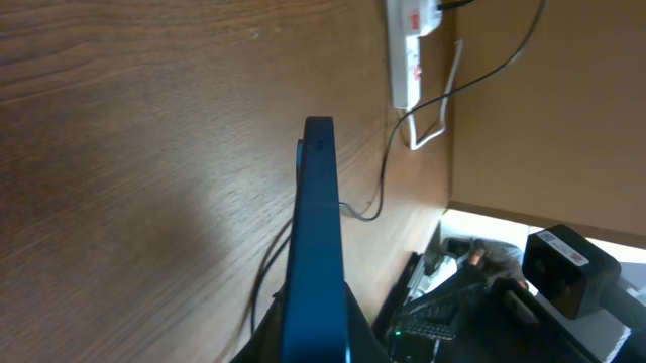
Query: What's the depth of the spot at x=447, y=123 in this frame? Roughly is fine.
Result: 32 inches
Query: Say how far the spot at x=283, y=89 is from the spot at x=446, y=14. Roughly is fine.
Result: 22 inches
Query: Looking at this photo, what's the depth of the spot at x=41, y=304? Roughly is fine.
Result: 6 inches
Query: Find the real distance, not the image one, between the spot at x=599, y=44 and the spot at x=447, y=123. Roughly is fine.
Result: 12 inches
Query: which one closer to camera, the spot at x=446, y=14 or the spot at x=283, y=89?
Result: the spot at x=283, y=89
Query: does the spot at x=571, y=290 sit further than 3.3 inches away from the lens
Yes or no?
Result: yes
